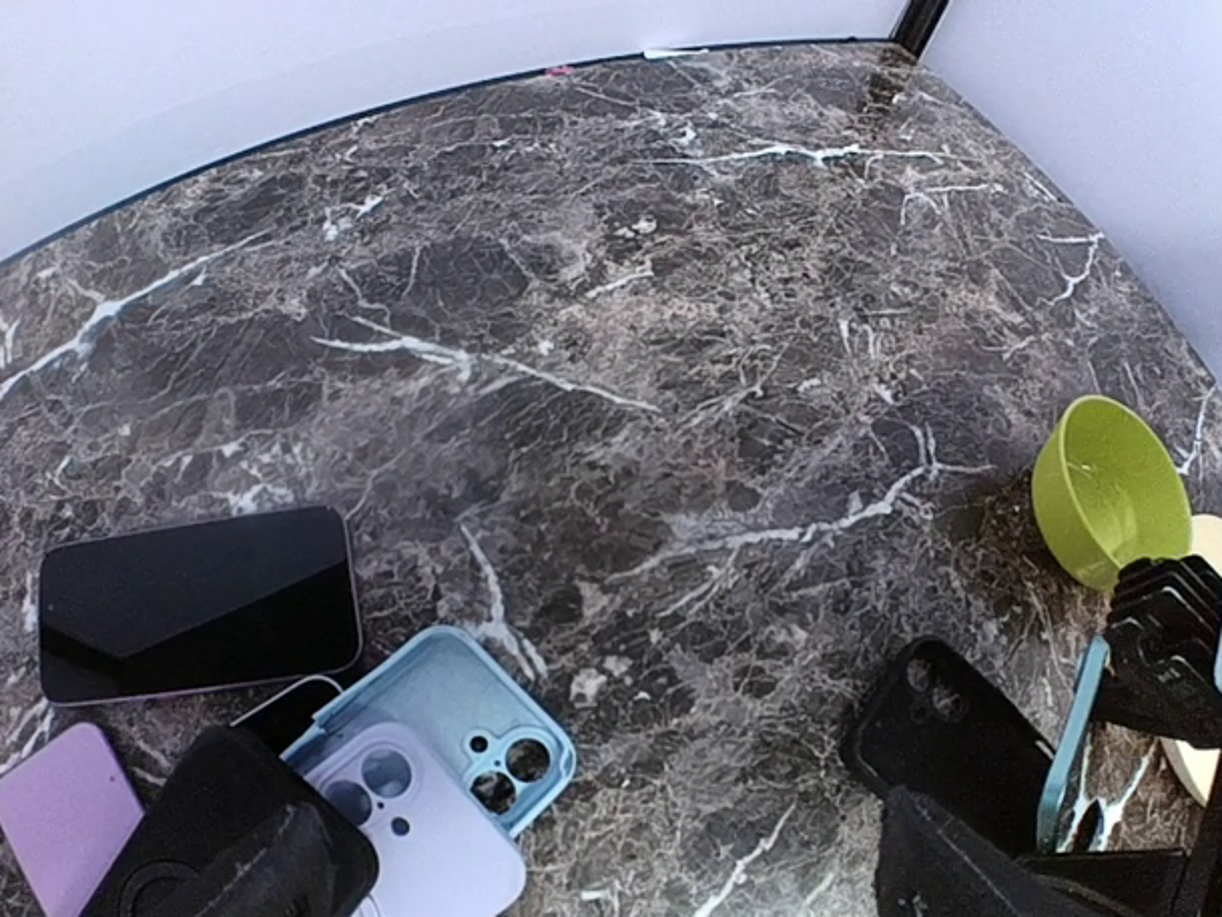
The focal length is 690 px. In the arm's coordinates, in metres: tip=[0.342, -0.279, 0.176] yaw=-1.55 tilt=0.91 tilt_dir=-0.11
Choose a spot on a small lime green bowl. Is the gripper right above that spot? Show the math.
Small lime green bowl: pixel (1120, 492)
Where the gripper would land: (529, 828)
Gap right in the picture ≈ 0.338 m
Gap up in the picture ≈ 0.149 m
Picture right, in the arm's axes = (cos(yaw), sin(yaw)) = (cos(-1.55), sin(-1.55)) = (0.021, -1.000)
Picture up, in the arm's axes = (-sin(yaw), cos(yaw)) = (1.000, 0.021)
Move = gap right × picture right + gap up × picture up = 0.338 × (0.021, -1.000) + 0.149 × (1.000, 0.021) = (0.156, -0.335) m
Goal = tip + move = (0.342, -0.279) + (0.156, -0.335) = (0.498, -0.614) m
Distance to move = √(0.156² + (-0.335)²) = 0.370 m
Lined up (within 0.02 m)? 0.370 ≥ 0.02, so no
